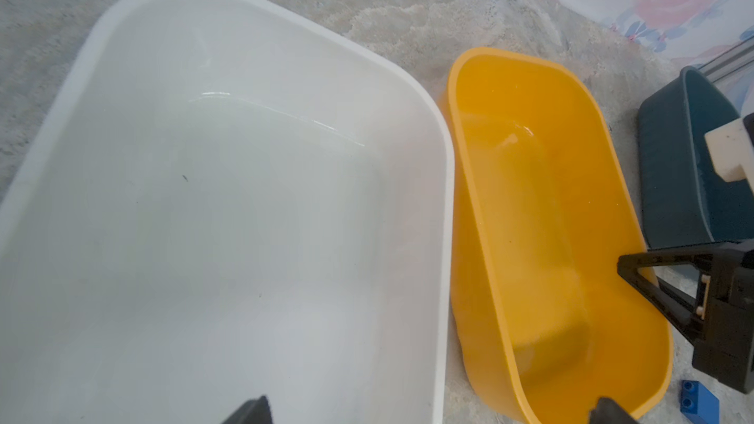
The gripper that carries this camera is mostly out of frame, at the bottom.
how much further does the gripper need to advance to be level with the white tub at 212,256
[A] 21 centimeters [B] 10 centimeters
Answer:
B
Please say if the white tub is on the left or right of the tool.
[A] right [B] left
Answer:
B
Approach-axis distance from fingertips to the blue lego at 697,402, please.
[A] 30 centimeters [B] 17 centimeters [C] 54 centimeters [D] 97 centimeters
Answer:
B
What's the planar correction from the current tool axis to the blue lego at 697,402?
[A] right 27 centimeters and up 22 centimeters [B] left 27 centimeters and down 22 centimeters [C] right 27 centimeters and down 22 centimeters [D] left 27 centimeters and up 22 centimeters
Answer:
C
